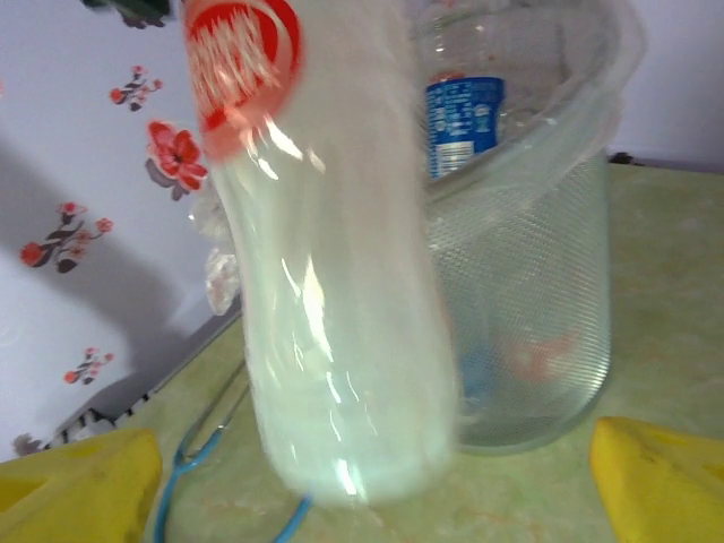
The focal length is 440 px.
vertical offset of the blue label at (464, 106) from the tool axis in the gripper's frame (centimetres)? up 5 cm
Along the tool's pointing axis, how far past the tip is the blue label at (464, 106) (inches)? approx. 10 in
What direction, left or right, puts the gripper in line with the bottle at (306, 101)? left
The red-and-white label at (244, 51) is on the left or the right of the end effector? left
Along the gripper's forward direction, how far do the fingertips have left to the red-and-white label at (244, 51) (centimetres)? approx. 3 cm
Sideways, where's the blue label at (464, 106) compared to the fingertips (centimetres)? right 6 cm
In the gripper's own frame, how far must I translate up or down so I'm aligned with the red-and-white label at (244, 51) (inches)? up 3 in
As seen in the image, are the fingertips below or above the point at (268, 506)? above
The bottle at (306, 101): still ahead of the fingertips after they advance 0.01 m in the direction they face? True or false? true
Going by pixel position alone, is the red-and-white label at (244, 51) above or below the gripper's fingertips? above
